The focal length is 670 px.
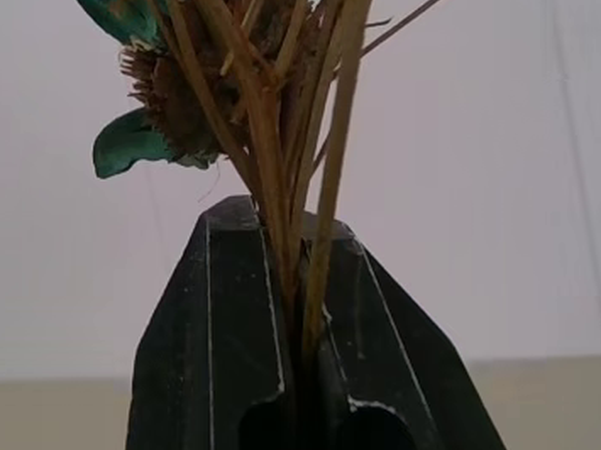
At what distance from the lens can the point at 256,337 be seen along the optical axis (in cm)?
6.4

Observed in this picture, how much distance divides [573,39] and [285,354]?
1.818 ft

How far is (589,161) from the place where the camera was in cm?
56.6

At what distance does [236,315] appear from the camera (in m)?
0.07

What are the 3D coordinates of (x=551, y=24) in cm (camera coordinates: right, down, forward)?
(19.9, -16.1, 54.8)

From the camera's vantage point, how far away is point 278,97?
0.247ft

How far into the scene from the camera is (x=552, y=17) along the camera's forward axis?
0.55 meters

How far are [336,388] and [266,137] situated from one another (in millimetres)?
28

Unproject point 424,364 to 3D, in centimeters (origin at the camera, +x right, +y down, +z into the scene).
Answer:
(1.2, 1.3, 6.7)

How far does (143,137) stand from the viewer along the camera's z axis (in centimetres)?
10.4

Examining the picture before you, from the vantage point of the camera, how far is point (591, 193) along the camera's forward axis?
571mm

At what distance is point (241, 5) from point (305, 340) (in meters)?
0.04

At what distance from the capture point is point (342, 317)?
0.225ft

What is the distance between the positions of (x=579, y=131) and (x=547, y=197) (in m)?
0.06

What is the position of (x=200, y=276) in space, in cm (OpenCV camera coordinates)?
(-1.1, 0.5, 7.1)

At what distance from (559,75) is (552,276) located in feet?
0.55

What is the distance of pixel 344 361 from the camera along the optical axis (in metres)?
0.07
